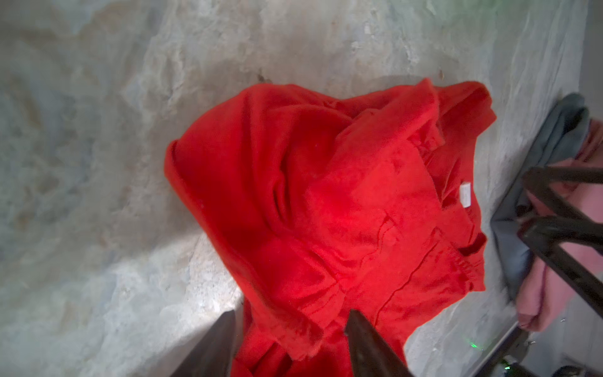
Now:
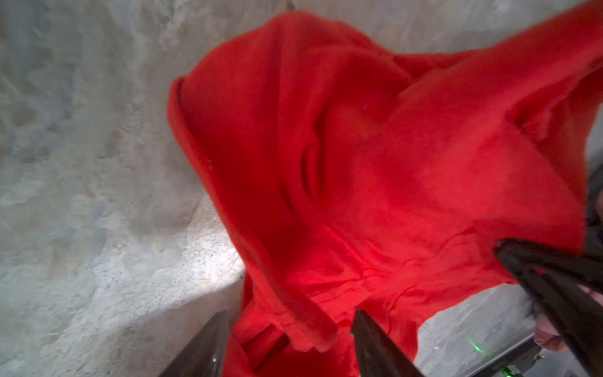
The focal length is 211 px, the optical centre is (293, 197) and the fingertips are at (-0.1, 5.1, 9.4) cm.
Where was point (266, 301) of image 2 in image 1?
[262, 318]
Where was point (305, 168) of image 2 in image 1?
[276, 198]
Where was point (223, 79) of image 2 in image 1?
[209, 138]
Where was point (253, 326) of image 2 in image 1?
[256, 348]
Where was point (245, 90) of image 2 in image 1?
[225, 144]
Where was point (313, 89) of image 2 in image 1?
[276, 139]
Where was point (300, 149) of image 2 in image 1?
[271, 184]
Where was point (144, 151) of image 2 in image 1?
[150, 200]
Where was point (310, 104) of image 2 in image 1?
[275, 150]
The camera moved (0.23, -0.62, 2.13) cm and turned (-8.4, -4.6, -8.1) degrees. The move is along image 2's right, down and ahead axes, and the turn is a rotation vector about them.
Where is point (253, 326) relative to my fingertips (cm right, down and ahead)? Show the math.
In image 1: (256, 348)
Lens distortion: small
Without the rotation = (256, 348) rotated by (8.4, 4.6, 8.1) degrees = (259, 299)
Shift in y = 299 - 326 = -27 px
Pixels from centre = 299 - 197 = 102 px
Depth = (focal length · move down - pixels from centre · move ahead) / shift = (211 · (-0.62) - 102 · 2.13) / (-27) = (-130.82 - 217.26) / (-27) = -348.08 / (-27) = 12.9 cm
Right of the camera ≈ -2.4 cm
Down from the camera ≈ 7.3 cm
Offset = (right, down, depth) - fingertips = (-2.4, 7.3, 12.9) - (-0.1, 5.1, 9.4) = (-2.3, 2.2, 3.5) cm
Is that point where the fingertips would close? no
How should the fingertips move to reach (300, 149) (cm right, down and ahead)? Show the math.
In image 1: (271, 184)
Lens distortion: small
Without the rotation = (271, 184) rotated by (8.4, 4.6, 8.1) degrees = (292, 151)
Shift in x = 292 - 300 = -8 px, too small to triangulate
Depth by eye ≈ 10.1 cm
Right of the camera = (x - centre x) · depth / focal length = (300 - 293) · 10.1 / 211 = 0.3 cm
Down from the camera = (y - centre y) · depth / focal length = (149 - 197) · 10.1 / 211 = -2.3 cm
Offset = (right, down, depth) - fingertips = (0.3, -2.3, 10.1) - (-0.1, 5.1, 9.4) = (0.4, -7.4, 0.7) cm
Is that point where the fingertips would close? no
